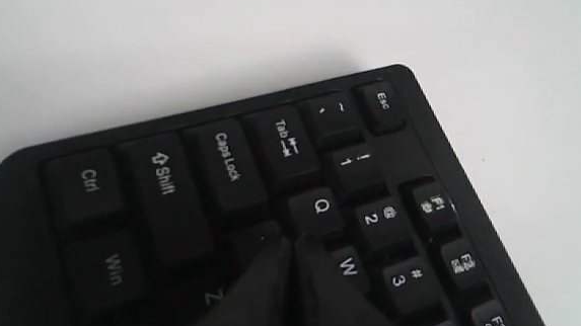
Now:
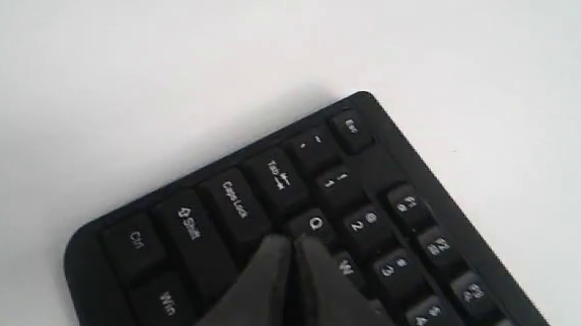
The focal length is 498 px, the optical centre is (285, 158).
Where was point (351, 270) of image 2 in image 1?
[355, 271]
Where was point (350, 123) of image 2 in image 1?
[382, 96]
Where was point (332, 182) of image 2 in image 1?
[349, 161]
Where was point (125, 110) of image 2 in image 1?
[107, 24]
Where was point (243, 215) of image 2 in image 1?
[234, 177]
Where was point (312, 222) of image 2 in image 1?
[318, 203]
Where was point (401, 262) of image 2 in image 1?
[415, 273]
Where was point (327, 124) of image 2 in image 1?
[353, 92]
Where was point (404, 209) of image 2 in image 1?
[428, 210]
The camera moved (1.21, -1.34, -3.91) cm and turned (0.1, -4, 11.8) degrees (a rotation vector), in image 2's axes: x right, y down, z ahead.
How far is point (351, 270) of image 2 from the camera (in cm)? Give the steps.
Match in image 1: (355, 271)
Lens distortion: small
Without the rotation = (355, 271) rotated by (-0.1, 4, -11.8) degrees = (413, 253)
Parallax in x = 413 - 351 = 62 px
Pixels from centre = 413 - 285 = 128 px
Depth = (focal length * move right - pixels from centre * move ahead) / parallax = (498 * 1.21 - 128 * (-3.91)) / 62 = (602.58 - (-500.48)) / 62 = 1103.06 / 62 = 17.8 cm
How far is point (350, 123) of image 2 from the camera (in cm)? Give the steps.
Match in image 1: (382, 96)
Lens distortion: small
Without the rotation = (382, 96) rotated by (-0.1, 4, -11.8) degrees = (403, 74)
Parallax in x = 403 - 350 = 53 px
Pixels from centre = 403 - 285 = 118 px
Depth = (focal length * move right - pixels from centre * move ahead) / parallax = (498 * 1.21 - 118 * (-3.91)) / 53 = (602.58 - (-461.38)) / 53 = 1063.96 / 53 = 20.1 cm
